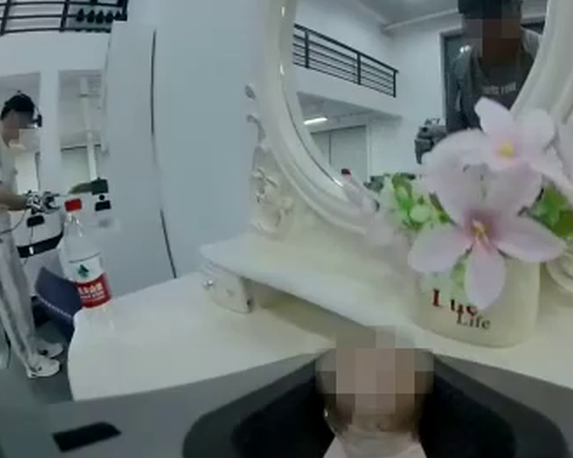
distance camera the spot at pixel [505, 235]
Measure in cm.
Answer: around 9.7cm
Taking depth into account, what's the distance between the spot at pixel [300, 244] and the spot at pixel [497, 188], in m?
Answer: around 0.414m
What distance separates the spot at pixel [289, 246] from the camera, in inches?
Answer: around 20.4in
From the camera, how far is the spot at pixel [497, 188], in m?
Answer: around 0.096m
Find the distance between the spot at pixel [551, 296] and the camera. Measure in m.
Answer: around 0.167m
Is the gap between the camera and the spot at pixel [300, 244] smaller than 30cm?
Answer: no
